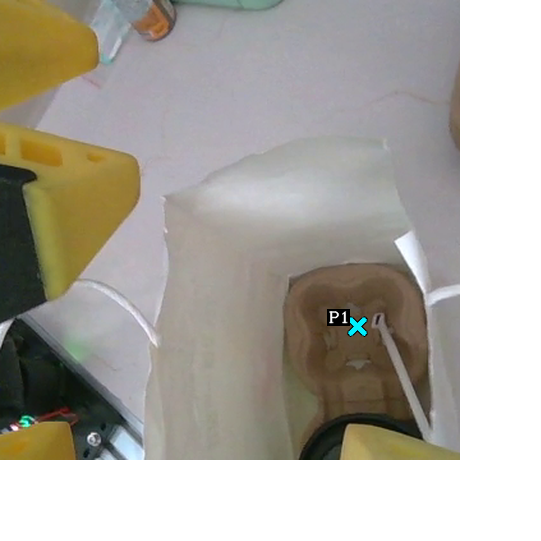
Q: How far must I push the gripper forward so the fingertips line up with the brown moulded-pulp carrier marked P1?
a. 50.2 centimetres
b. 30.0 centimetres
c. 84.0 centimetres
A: b
